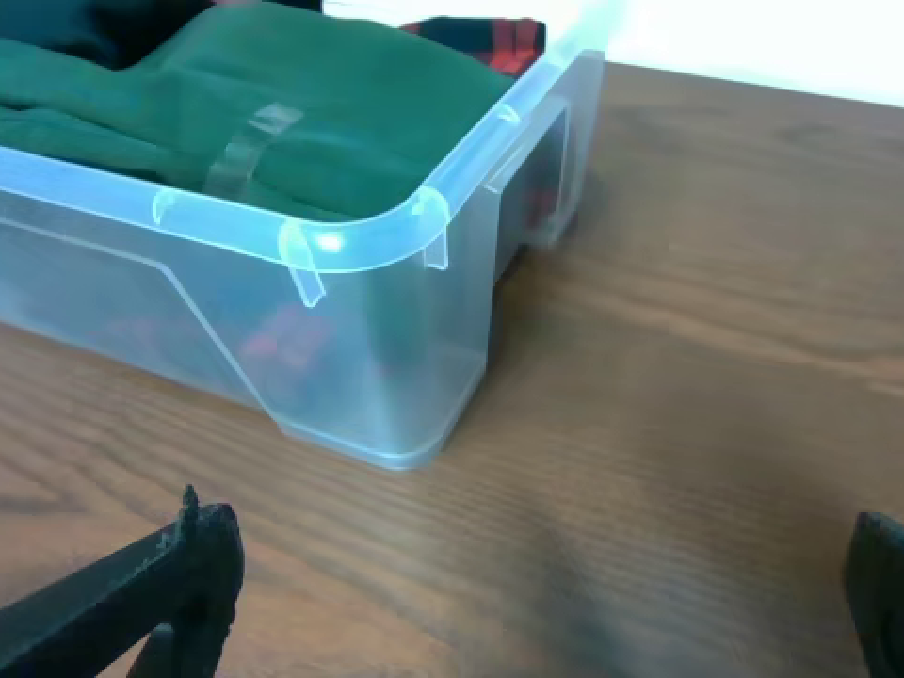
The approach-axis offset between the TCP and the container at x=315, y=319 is one hundred six millimetres.
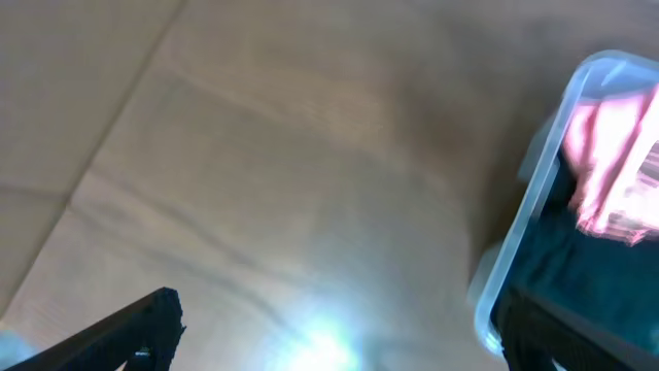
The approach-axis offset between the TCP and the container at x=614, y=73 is two hundred fifty-four millimetres.
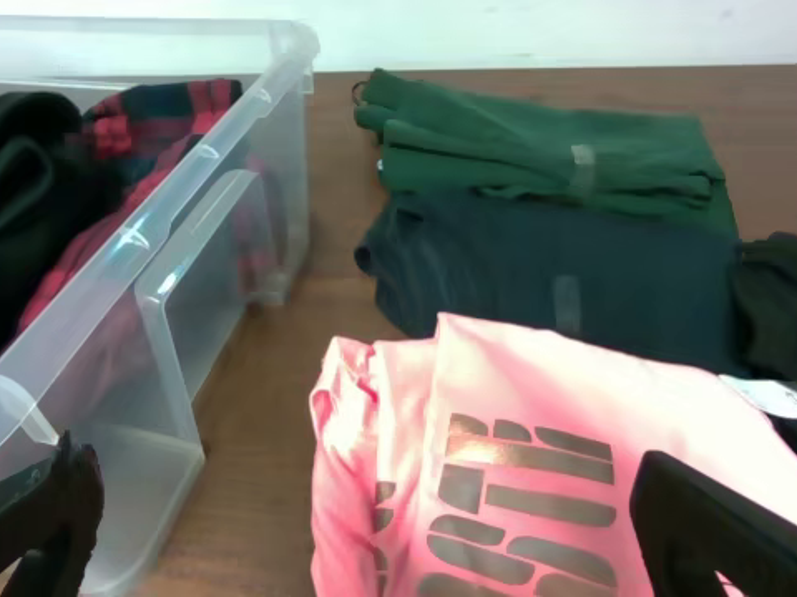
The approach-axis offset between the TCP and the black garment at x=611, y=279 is one hundred ninety-one millimetres.
